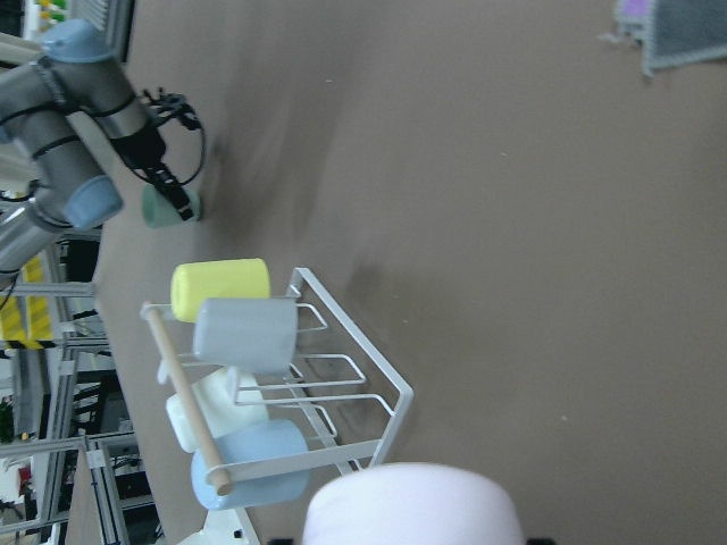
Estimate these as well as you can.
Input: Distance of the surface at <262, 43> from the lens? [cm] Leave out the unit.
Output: 75.1
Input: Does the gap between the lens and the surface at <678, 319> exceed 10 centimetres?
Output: Yes
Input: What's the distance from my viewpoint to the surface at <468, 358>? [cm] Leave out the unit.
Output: 42.3
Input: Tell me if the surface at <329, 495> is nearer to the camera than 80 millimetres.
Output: No
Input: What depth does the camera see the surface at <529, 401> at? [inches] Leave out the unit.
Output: 14.8
